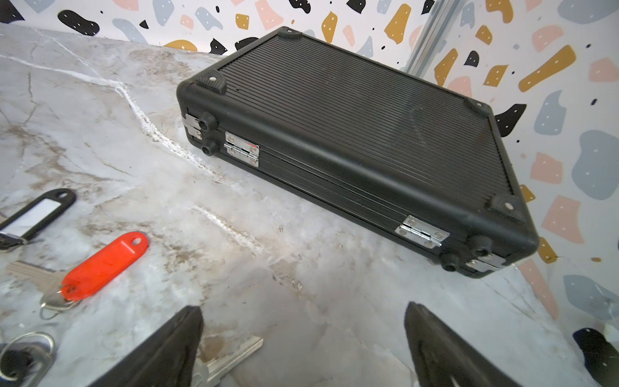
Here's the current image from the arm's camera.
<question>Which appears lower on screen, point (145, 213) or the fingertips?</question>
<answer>The fingertips are lower in the image.</answer>
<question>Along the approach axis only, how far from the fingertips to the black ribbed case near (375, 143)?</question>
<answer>Estimated 11.5 cm.</answer>
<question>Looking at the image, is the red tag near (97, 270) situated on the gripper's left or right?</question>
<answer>Left for the red tag near (97, 270).</answer>
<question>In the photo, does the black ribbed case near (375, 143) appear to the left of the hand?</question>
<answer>Nope.</answer>
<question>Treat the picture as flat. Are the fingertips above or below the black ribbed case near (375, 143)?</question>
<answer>In the picture, the fingertips are below the black ribbed case near (375, 143).</answer>
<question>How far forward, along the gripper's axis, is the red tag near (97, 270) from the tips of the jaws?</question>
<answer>Estimated 4.1 cm.</answer>
